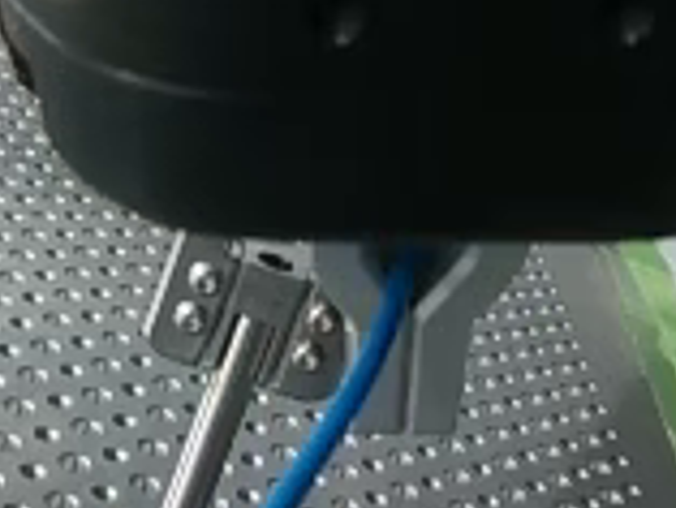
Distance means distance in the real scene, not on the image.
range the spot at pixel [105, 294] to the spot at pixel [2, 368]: 78 mm
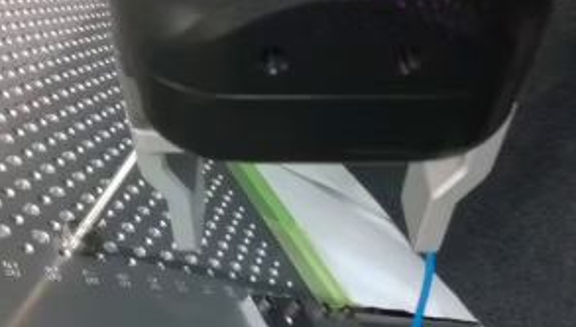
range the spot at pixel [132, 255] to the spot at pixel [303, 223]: 239 mm
